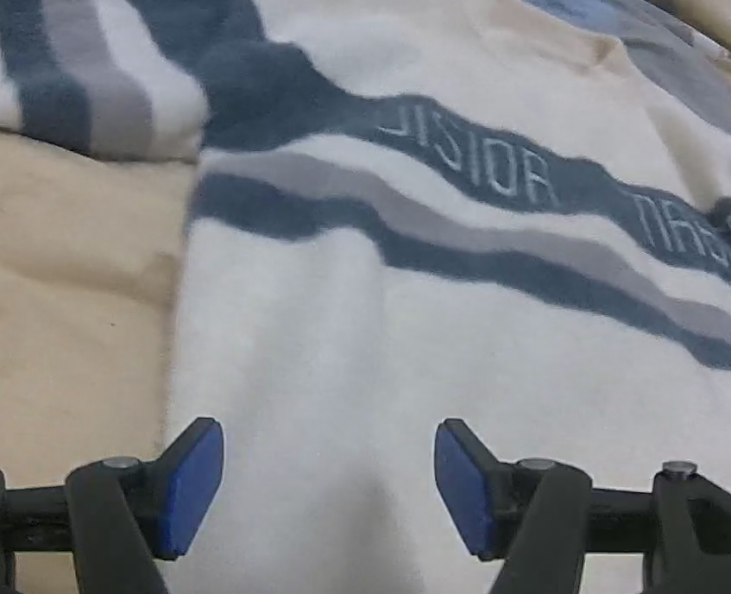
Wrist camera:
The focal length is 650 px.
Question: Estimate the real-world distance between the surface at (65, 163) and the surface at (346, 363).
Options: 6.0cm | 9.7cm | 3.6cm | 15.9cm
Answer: 15.9cm

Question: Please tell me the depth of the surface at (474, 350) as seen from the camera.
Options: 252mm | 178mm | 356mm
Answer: 252mm

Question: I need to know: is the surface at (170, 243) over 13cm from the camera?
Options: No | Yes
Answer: Yes

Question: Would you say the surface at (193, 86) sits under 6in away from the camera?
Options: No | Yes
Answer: No

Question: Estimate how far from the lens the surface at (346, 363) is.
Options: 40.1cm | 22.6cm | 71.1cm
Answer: 22.6cm

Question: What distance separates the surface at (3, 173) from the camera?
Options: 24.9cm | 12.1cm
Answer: 24.9cm

